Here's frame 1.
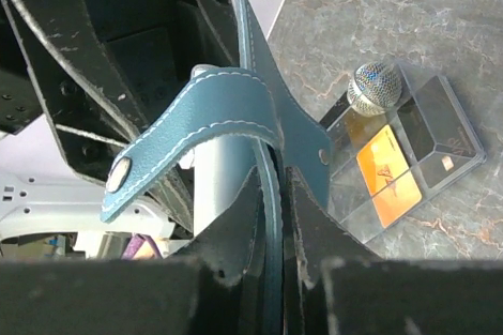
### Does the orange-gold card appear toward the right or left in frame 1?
Right

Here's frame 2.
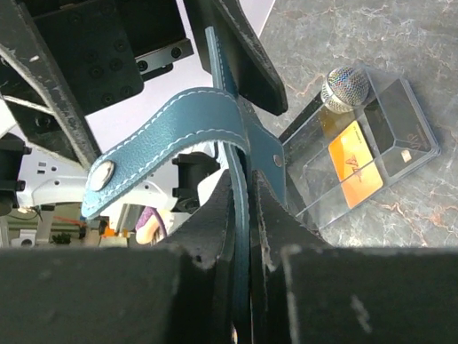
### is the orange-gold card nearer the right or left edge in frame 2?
Right

